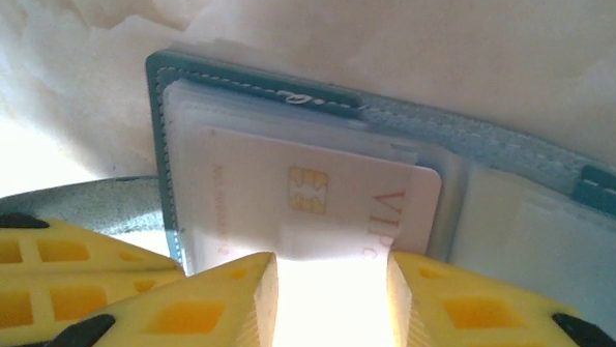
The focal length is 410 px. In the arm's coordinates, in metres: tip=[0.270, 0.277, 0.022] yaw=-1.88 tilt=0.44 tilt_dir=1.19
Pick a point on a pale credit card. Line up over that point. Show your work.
Pale credit card: pixel (302, 201)
Going straight down, the gripper lands at: (340, 261)
Gap right in the picture ≈ -0.009 m
Gap up in the picture ≈ 0.015 m
Picture right, in the arm's axes = (cos(yaw), sin(yaw)) = (cos(-1.88), sin(-1.88)) = (-0.304, -0.953)
Picture up, in the arm's axes = (-sin(yaw), cos(yaw)) = (0.953, -0.304)
Move = gap right * picture right + gap up * picture up = -0.009 * (-0.304, -0.953) + 0.015 * (0.953, -0.304) = (0.017, 0.004) m
Target = tip + move = (0.270, 0.277) + (0.017, 0.004) = (0.287, 0.281) m
Length of the move = sqrt(0.017^2 + 0.004^2) = 0.017 m
Lined up before the move (within 0.02 m)? 0.017 < 0.02, so yes
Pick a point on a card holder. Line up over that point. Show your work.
Card holder: pixel (516, 219)
Going straight down, the gripper lands at: (340, 261)
Gap right in the picture ≈ 0.036 m
Gap up in the picture ≈ 0.019 m
Picture right, in the arm's axes = (cos(yaw), sin(yaw)) = (cos(-1.88), sin(-1.88)) = (-0.304, -0.953)
Picture up, in the arm's axes = (-sin(yaw), cos(yaw)) = (0.953, -0.304)
Move = gap right * picture right + gap up * picture up = 0.036 * (-0.304, -0.953) + 0.019 * (0.953, -0.304) = (0.007, -0.040) m
Target = tip + move = (0.270, 0.277) + (0.007, -0.040) = (0.277, 0.237) m
Length of the move = sqrt(0.007^2 + (-0.040)^2) = 0.041 m
Lined up before the move (within 0.02 m)? 0.041 >= 0.02, so no
